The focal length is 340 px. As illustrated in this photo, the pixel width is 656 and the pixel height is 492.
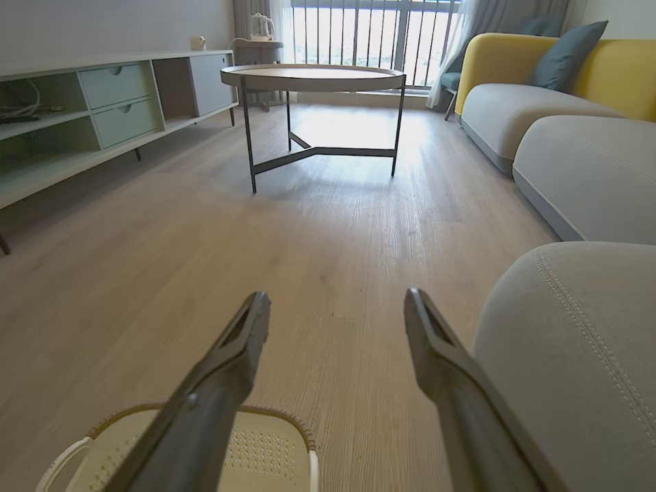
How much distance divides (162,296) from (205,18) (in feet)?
8.529

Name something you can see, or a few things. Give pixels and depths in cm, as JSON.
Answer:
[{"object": "basket", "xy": [265, 445], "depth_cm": 42.6}, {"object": "low pale cabinet", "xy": [33, 115], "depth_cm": 117.6}, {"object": "round table", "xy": [313, 76], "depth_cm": 128.2}, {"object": "seat", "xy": [587, 355], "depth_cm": 31.0}]

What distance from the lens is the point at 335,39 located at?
10.703 ft

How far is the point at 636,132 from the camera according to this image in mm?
1015

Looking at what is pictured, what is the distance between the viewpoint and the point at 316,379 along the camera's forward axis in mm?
679

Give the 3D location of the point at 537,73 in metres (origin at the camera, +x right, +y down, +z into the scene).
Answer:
(1.386, -1.142, 2.172)

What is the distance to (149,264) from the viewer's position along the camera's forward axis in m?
1.024

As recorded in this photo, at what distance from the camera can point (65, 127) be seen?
1356 mm

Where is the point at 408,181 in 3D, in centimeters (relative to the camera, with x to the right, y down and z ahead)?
(38.4, -30.6, 159.8)

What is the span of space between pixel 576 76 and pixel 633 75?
1.631ft

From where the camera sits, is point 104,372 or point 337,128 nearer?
point 104,372

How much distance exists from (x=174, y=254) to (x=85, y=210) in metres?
0.570

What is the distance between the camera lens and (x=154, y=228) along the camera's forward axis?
4.004 feet

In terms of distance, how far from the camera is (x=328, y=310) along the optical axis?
852 mm

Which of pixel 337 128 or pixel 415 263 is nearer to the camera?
pixel 415 263

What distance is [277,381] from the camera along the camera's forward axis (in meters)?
0.674

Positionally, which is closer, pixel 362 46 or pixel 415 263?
pixel 415 263

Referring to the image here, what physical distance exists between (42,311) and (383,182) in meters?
1.309
